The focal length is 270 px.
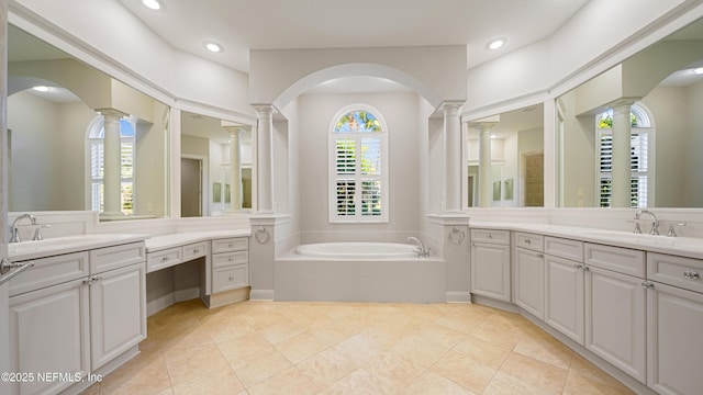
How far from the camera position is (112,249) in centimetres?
175

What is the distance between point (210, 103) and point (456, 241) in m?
3.41

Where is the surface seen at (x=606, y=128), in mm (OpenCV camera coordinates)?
(2265, -609, 2367)

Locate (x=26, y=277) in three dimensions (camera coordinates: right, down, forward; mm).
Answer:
(-1596, 392, 1312)

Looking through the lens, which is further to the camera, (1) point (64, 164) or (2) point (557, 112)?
(2) point (557, 112)

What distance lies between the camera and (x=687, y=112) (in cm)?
181

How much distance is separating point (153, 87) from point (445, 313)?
385cm

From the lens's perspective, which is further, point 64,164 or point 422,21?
point 422,21

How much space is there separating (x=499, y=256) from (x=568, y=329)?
85cm

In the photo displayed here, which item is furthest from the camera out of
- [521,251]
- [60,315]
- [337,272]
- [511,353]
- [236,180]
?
[236,180]

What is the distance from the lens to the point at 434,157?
3760 millimetres

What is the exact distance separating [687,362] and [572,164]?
1958mm

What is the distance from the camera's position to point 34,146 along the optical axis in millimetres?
1872

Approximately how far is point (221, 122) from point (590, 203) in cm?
419

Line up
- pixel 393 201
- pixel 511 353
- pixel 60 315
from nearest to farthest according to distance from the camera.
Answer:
pixel 60 315, pixel 511 353, pixel 393 201

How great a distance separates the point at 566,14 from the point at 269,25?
9.55 feet

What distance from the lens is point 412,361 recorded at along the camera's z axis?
188 cm

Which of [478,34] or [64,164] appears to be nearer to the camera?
[64,164]

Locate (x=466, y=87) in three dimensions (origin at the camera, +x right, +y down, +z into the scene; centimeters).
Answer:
(128, -123, 298)

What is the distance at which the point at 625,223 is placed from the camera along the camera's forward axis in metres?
2.20

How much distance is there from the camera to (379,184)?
4.43m

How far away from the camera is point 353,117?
4.46 meters

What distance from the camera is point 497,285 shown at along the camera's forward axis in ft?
9.07
